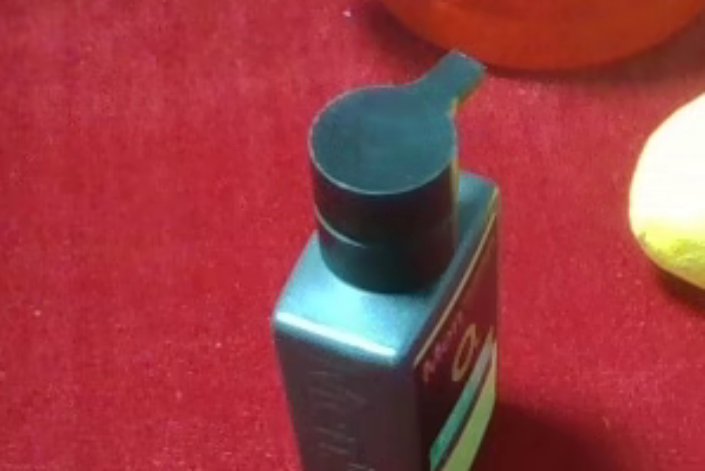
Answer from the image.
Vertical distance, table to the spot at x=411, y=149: 13.4 cm.
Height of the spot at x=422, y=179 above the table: 13.4 cm.
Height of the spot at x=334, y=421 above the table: 6.7 cm.
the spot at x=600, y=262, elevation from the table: 0.0 cm.
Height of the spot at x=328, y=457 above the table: 5.0 cm.
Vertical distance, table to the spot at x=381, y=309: 10.1 cm.
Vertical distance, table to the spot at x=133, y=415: 0.0 cm.
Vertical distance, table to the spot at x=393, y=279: 10.7 cm.
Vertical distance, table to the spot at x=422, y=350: 9.5 cm.
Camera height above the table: 35.6 cm.
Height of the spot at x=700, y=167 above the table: 4.6 cm.
